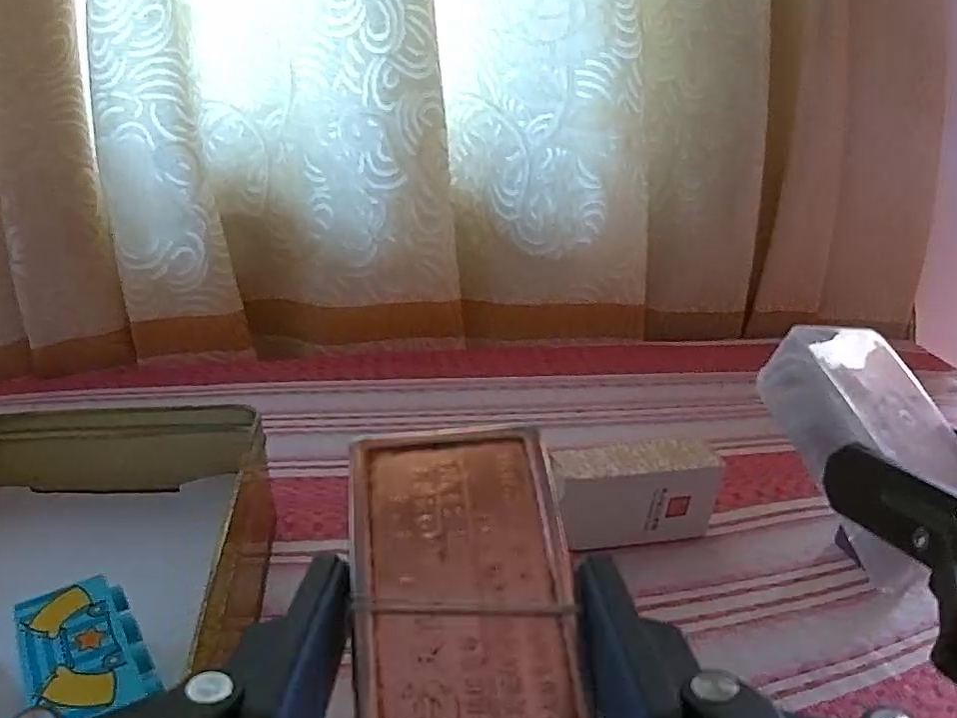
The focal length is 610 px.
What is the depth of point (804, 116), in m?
0.40
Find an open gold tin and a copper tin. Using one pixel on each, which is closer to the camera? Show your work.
Open gold tin: pixel (120, 423), depth ~ 26.2 cm
Copper tin: pixel (470, 613), depth ~ 10.6 cm
Compare the depths: 10.6 < 26.2
Closer: copper tin
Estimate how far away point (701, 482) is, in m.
0.25
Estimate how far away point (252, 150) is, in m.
0.40
